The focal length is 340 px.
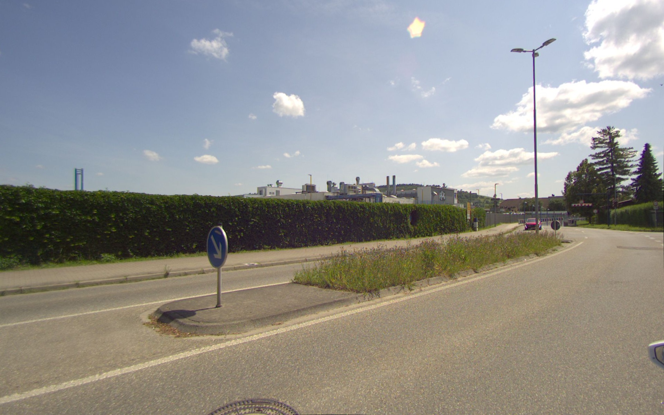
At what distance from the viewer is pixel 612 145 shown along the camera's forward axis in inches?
2739

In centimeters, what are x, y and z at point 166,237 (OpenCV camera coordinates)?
(-645, 101, 1310)

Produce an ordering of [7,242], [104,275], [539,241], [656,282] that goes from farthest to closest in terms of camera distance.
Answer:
1. [539,241]
2. [7,242]
3. [104,275]
4. [656,282]

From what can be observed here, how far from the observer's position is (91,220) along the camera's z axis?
1161 centimetres

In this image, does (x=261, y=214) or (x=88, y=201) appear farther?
(x=261, y=214)

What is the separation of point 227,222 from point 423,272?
9606mm

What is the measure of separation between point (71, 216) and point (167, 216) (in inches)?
114

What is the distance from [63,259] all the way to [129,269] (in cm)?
313

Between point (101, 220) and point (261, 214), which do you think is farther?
point (261, 214)

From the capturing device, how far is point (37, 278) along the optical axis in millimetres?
8448

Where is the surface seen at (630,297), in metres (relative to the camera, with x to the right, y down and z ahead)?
(5.35, 1.51, 6.16)

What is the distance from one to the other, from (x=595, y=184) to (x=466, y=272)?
73.1 m

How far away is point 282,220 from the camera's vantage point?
16.5 m

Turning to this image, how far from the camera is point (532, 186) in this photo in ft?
60.1

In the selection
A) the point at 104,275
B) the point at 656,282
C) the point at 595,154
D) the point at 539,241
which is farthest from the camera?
the point at 595,154

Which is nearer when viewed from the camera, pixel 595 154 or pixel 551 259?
pixel 551 259

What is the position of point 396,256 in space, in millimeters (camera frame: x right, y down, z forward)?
(1363, 993, 7529)

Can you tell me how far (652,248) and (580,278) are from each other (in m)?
11.9

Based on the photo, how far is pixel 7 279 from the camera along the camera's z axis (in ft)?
26.9

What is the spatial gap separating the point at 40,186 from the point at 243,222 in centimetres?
697

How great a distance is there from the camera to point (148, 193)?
42.0 feet

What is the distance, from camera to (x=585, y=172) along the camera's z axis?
67.8m

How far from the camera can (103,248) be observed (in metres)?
11.8
